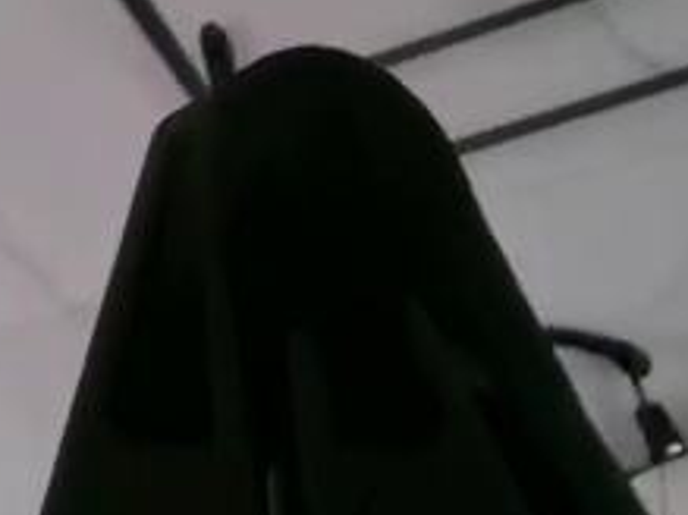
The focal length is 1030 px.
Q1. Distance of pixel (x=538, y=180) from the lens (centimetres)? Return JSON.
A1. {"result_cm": 121.9}

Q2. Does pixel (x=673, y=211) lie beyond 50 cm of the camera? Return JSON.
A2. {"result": true}

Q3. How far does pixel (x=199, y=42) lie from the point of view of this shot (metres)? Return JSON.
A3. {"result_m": 1.331}

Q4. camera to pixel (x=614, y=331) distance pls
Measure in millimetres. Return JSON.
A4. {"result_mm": 1154}

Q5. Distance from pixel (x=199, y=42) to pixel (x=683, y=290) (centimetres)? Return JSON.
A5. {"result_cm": 64.4}

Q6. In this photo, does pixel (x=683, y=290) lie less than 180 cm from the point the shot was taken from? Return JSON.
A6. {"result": true}

